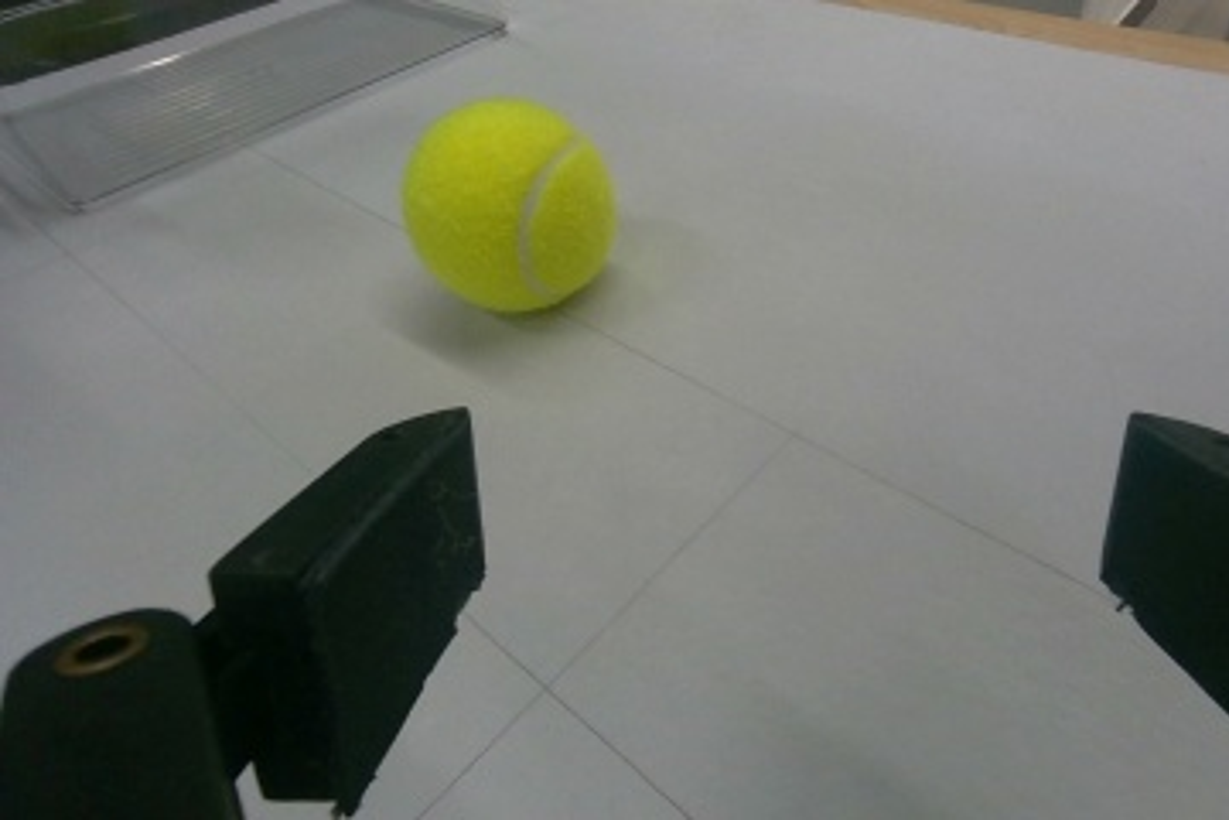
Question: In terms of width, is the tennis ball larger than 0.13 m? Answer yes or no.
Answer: No

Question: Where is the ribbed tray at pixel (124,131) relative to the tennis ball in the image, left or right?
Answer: Left

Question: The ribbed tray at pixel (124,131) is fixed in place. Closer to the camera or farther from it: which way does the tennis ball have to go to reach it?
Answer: Farther

